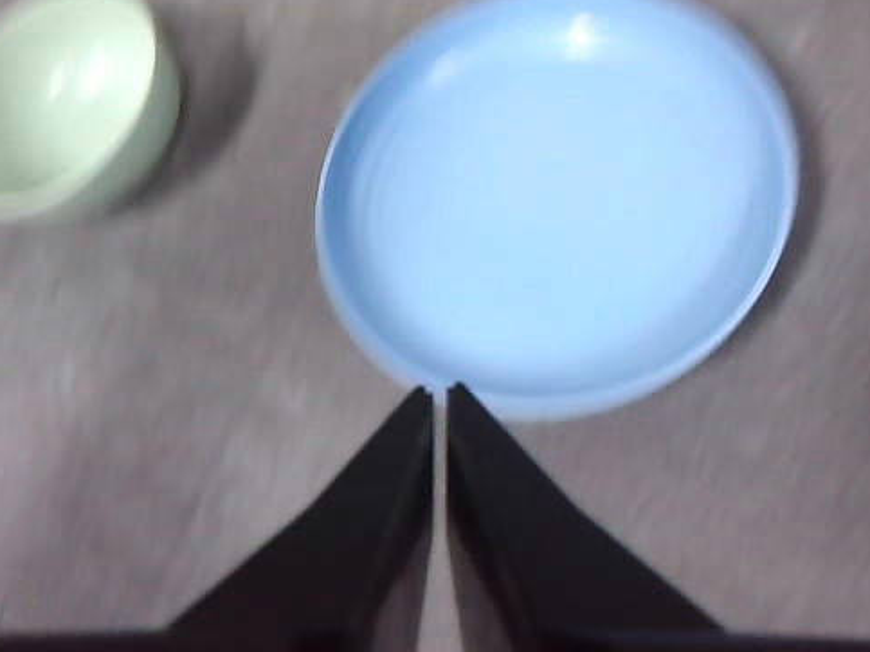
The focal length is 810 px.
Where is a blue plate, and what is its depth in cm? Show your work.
Position in the image: (559, 188)
Edges: (342, 120), (774, 267)
Size in pixels = sqrt((774 - 342)^2 + (267 - 120)^2) = 456 px
Physical size: about 20.0 cm
Distance from the camera = focal length * physical size / size in pixels = 810 * 20.0 / 456 = 35.5 cm
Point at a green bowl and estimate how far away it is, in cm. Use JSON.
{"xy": [58, 103], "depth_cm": 47.2}
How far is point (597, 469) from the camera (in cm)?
31.3
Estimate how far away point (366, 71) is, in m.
0.425
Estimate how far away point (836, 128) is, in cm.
33.4
